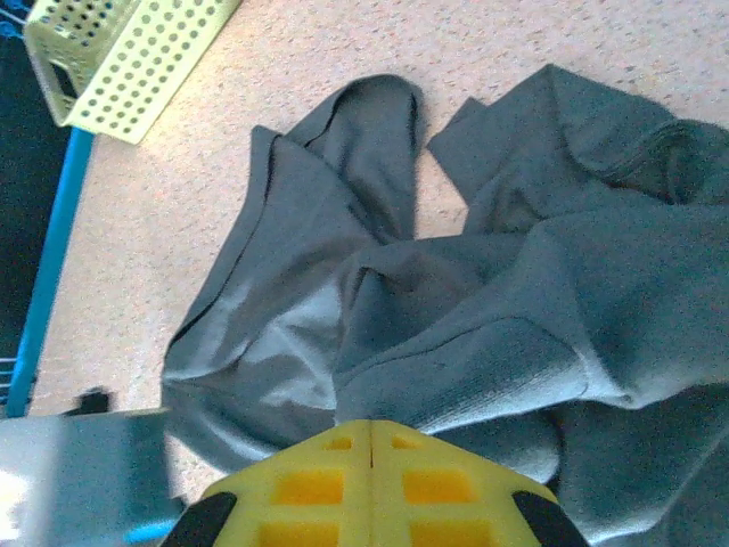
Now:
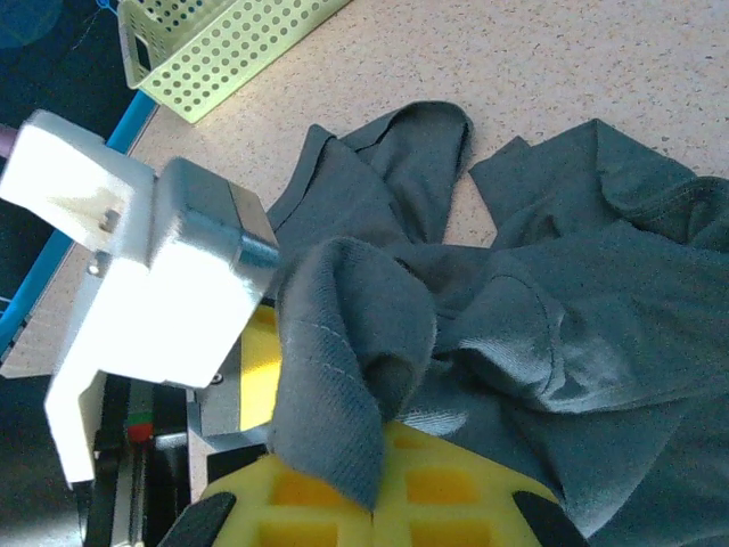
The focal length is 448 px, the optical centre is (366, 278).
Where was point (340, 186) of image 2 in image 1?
[297, 188]
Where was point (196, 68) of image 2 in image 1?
[122, 87]
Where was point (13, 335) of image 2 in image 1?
[27, 393]
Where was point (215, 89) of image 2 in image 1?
[149, 102]
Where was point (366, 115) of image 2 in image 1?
[308, 101]
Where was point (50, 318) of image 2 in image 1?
[56, 371]
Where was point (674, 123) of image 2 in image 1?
[638, 48]
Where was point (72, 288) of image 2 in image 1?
[68, 338]
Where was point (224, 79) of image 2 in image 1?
[155, 89]
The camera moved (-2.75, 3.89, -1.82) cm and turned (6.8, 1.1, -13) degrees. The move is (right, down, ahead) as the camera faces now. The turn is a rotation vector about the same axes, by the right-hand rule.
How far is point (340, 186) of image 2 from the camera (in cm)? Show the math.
Match in image 1: (297, 188)
Lens distortion: small
Corrected for the turn = (297, 188) rotated by (-6.8, -1.1, 13) degrees = (305, 228)
Shift in y = 228 - 186 = 42 px
Pixels from centre = 228 - 278 = -50 px
Depth = (focal length * move down - pixels from centre * move ahead) / shift = (448 * 3.89 - (-50) * (-1.82)) / 42 = (1742.72 - 91) / 42 = 1651.72 / 42 = 39.3 cm
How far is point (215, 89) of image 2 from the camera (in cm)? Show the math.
Match in image 1: (149, 102)
Lens distortion: small
Corrected for the turn = (149, 102) rotated by (-6.8, -1.1, 13) degrees = (186, 116)
Shift in x = 186 - 215 = -29 px
Pixels from centre = 186 - 366 = -180 px
Depth = (focal length * move right - pixels from centre * move ahead) / shift = (448 * (-2.75) - (-180) * (-1.82)) / (-29) = (-1232 - 327.6) / (-29) = -1559.6 / (-29) = 53.8 cm
